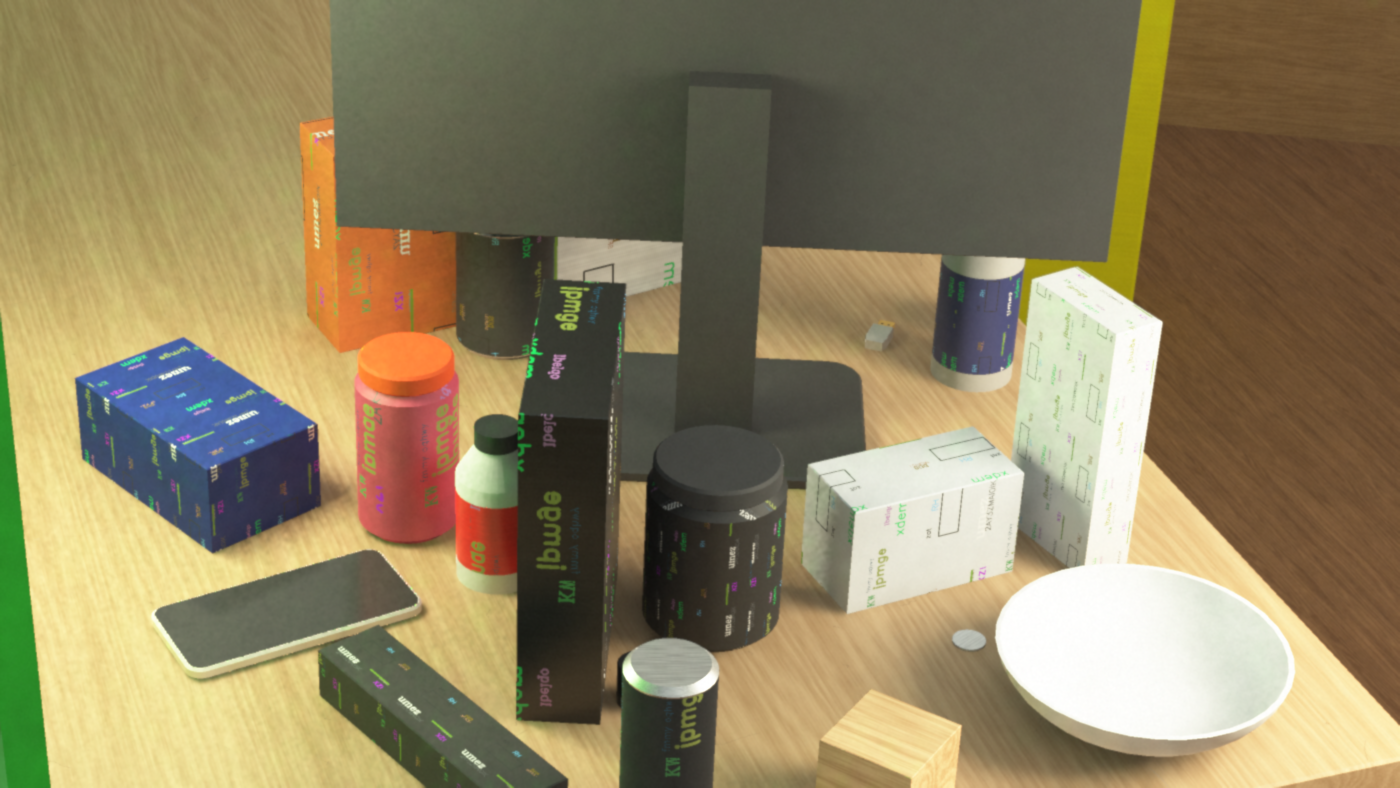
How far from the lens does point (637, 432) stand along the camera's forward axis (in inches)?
74.85

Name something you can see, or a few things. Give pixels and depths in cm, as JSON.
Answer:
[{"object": "USB stick", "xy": [879, 335], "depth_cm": 204.0}, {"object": "bowl", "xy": [1143, 658], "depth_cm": 169.8}]

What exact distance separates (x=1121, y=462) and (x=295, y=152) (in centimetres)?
87.3

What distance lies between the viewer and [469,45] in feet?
5.85

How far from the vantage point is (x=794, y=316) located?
2080 millimetres

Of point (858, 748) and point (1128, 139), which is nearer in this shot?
point (858, 748)

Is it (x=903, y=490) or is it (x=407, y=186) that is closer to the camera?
(x=903, y=490)

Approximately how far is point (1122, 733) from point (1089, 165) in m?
0.44

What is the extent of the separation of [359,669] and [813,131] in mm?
492

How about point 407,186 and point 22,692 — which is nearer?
point 22,692

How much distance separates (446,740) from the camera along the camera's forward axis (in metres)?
1.55

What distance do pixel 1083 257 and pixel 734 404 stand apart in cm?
26.7

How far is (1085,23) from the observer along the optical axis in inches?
69.53

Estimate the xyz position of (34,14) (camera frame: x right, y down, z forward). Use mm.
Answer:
(-635, -362, 2535)

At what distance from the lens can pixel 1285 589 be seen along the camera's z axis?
3181mm

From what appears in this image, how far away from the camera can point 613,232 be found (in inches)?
72.95

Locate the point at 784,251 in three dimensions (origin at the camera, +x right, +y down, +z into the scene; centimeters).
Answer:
(6.9, -11.7, 217.5)

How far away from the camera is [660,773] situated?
1462 millimetres
